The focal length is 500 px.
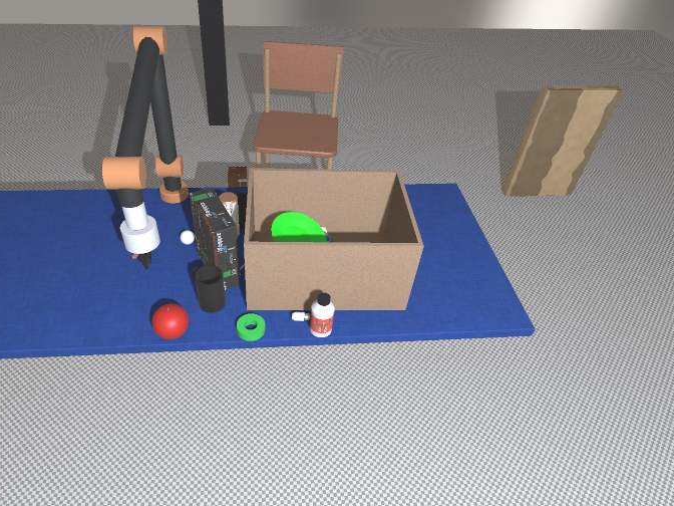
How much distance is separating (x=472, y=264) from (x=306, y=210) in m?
0.490

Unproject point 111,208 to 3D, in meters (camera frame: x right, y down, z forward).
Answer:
(-0.684, -0.136, 1.461)

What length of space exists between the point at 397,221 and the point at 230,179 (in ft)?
5.324

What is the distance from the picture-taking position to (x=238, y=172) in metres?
2.771

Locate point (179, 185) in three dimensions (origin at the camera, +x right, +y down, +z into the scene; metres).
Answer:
(-0.485, -0.208, 1.492)

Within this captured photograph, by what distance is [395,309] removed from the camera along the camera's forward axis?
50.05 inches

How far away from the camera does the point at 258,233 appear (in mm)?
1434

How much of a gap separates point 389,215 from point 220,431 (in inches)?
43.42

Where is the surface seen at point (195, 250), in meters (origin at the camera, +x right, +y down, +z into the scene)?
(-0.396, -0.007, 1.362)

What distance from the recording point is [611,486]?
191.0cm

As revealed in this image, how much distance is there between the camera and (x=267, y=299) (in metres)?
1.205

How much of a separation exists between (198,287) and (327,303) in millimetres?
312

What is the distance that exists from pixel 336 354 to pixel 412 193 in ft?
2.908

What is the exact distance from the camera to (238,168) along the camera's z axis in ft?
9.187

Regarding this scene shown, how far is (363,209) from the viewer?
4.630 ft

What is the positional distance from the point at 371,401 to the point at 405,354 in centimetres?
29.3

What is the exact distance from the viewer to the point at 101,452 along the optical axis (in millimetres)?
1777

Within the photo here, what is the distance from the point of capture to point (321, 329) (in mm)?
1166
